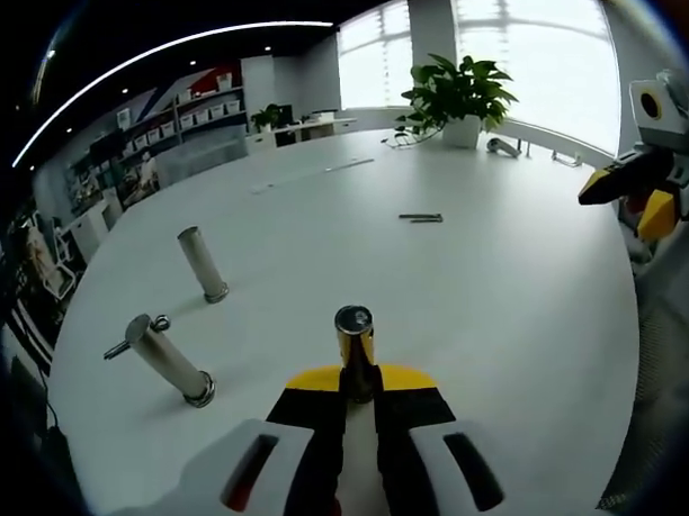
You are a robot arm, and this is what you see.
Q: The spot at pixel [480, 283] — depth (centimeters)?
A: 17.2 centimeters, roughly.
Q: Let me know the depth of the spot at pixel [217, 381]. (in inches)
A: I'd say 4.8 inches.
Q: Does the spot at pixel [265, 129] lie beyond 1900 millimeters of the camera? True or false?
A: true
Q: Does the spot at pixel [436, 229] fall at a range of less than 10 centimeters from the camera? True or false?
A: false
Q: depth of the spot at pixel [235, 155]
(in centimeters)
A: It's roughly 89.5 centimeters from the lens.
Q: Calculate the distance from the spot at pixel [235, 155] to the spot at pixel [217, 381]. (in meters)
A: That's roughly 1.016 meters.
